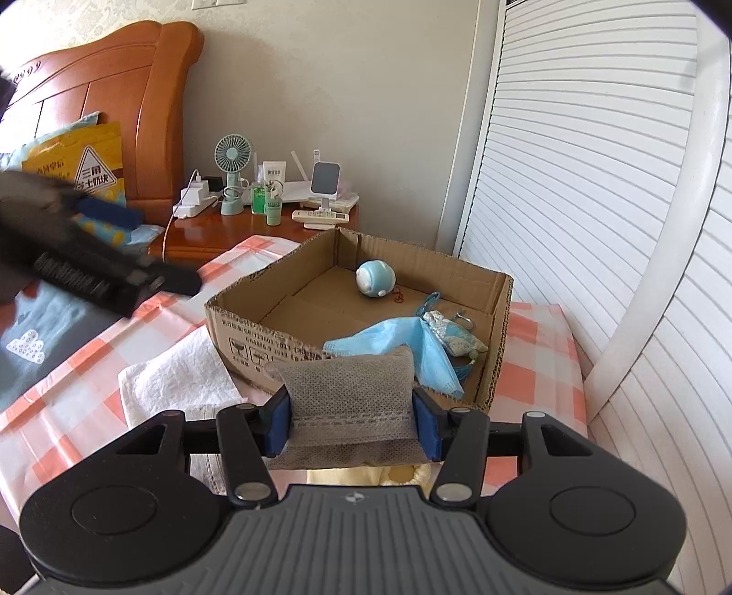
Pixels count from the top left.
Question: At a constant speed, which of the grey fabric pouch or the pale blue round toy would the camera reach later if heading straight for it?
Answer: The pale blue round toy.

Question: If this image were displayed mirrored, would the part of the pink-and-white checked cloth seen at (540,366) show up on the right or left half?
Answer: Left.

